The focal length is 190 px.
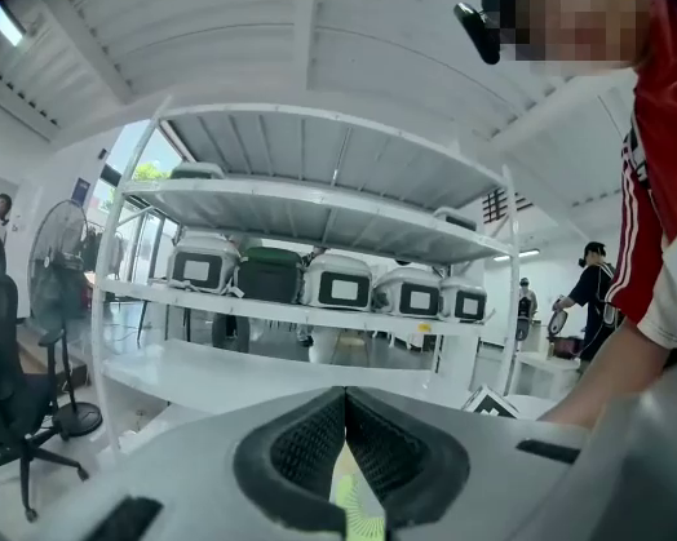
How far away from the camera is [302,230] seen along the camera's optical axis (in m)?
1.11

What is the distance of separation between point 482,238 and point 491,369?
3428 millimetres

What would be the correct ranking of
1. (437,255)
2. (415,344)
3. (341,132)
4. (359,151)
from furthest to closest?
1. (415,344)
2. (437,255)
3. (359,151)
4. (341,132)

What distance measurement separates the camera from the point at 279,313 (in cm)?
60.8

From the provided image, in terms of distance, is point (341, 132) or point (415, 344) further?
point (415, 344)

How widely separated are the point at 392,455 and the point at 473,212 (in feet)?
5.73

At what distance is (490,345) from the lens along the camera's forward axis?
11.474 ft

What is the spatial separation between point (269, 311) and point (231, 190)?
455 mm

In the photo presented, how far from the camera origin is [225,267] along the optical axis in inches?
30.45

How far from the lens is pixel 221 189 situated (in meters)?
0.63

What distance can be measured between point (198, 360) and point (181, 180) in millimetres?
868

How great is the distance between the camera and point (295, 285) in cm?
84.6

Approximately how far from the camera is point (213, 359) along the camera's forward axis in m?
0.90

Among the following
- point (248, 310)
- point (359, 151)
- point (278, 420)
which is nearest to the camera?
point (278, 420)

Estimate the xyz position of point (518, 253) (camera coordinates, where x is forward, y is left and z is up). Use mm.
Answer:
(815, -954, 111)

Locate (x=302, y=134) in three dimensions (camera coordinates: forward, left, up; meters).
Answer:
(0.884, 0.178, 0.691)

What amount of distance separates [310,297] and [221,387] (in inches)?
21.30

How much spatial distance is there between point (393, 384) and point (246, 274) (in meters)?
0.96

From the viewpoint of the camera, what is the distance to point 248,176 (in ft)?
4.10

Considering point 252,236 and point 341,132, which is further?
point 252,236

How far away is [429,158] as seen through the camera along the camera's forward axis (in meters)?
0.88

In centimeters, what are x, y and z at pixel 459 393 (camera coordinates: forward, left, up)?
(86.3, -68.9, -68.3)

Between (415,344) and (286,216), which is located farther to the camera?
(415,344)
